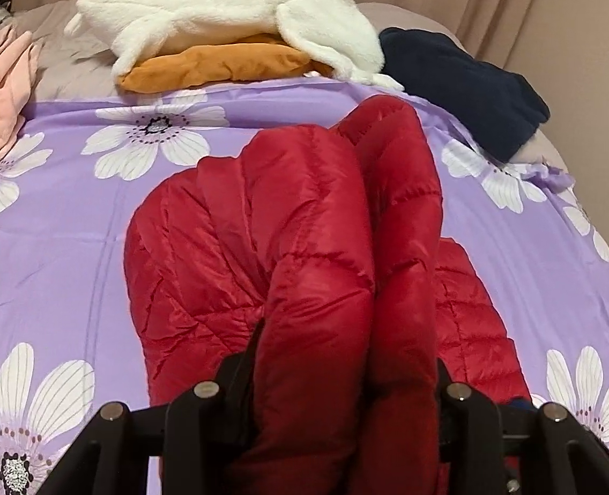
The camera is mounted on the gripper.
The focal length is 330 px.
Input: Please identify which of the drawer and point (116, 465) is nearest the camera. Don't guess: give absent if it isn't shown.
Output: absent
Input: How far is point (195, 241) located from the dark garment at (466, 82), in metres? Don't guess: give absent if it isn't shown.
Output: 0.548
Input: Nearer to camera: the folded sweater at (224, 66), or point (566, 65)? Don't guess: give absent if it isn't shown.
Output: folded sweater at (224, 66)
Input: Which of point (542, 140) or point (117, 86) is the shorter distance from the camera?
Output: point (117, 86)
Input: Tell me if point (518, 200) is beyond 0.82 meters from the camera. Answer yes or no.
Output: no
